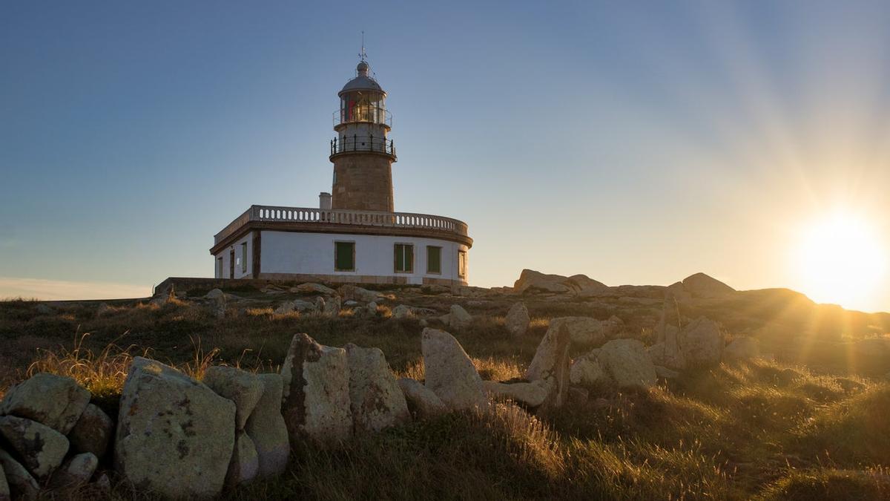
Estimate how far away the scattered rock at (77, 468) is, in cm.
485.9
